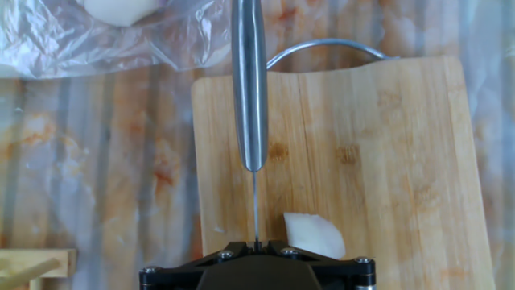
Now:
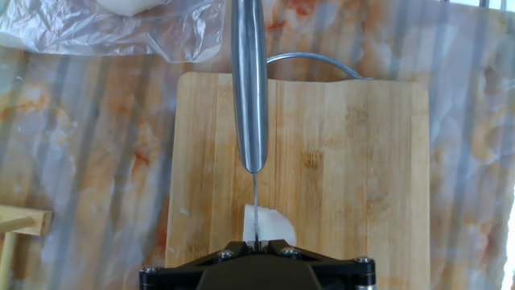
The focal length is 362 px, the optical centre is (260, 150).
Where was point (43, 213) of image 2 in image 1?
[66, 252]
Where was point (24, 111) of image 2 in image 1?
[29, 145]
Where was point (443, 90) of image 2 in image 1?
[476, 60]
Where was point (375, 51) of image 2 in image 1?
[397, 27]
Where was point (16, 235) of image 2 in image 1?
[42, 280]
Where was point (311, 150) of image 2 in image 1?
[346, 144]
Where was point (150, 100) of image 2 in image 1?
[163, 114]
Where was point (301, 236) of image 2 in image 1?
[348, 239]
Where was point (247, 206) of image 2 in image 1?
[286, 215]
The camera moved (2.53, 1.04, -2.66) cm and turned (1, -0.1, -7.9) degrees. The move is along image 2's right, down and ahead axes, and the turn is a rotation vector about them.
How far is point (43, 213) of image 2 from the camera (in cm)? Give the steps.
Match in image 1: (66, 252)
Lens distortion: small
With the camera's turn undone = (66, 252) rotated by (-1, 0.1, 7.9) degrees = (53, 231)
Parallax in y = 231 - 213 = 18 px
Pixels from centre = 231 - 150 = 81 px
Depth = (focal length * move down - pixels from centre * move ahead) / parallax = (362 * 1.04 - 81 * (-2.66)) / 18 = (376.48 - (-215.46)) / 18 = 591.94 / 18 = 32.9 cm
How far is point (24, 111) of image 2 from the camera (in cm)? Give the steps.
Match in image 1: (29, 145)
Lens distortion: small
With the camera's turn undone = (29, 145) rotated by (-1, 0.1, 7.9) degrees = (33, 120)
Parallax in x = 33 - 24 = 9 px, too small to triangulate
Depth ~ 34.9 cm
